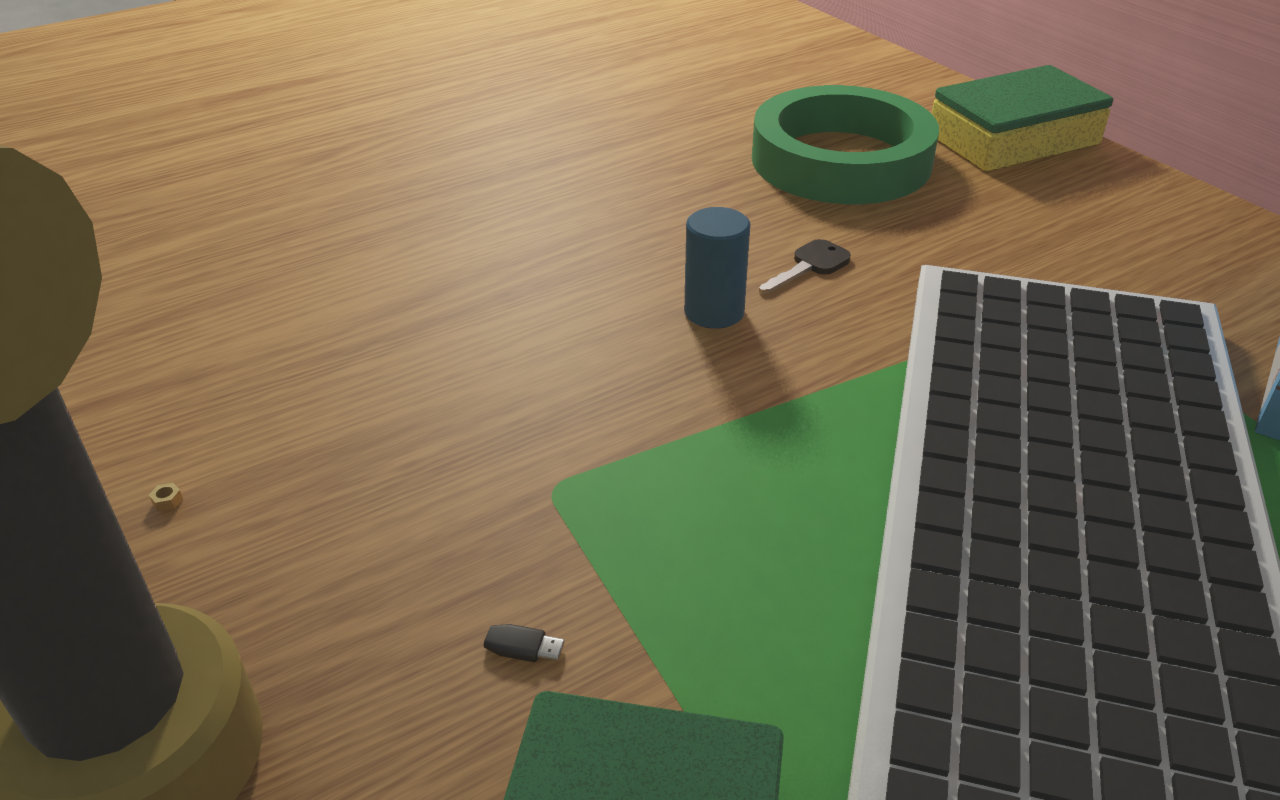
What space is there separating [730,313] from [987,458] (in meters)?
0.139

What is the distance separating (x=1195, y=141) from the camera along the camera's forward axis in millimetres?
793

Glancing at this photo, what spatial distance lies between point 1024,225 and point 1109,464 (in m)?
0.206

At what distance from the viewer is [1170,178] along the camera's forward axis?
599mm

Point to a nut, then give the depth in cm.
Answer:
(166, 497), 39.8 cm

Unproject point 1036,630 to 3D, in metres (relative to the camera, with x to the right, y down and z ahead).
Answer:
(0.124, 0.072, 0.333)

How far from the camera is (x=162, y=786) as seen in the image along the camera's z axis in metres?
0.278

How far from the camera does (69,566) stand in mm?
246

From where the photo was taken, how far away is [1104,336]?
45.5cm

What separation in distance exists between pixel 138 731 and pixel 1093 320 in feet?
1.296

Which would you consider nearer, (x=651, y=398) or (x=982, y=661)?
(x=982, y=661)

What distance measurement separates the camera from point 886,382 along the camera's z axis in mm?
457

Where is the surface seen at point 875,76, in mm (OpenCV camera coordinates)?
(157, -216, 712)

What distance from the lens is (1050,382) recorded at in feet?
1.416

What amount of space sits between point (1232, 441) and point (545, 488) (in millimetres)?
262

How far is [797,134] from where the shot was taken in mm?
641

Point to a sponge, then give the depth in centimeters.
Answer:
[1020,116], 59.3 centimeters

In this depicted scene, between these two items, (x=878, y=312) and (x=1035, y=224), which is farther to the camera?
(x=1035, y=224)
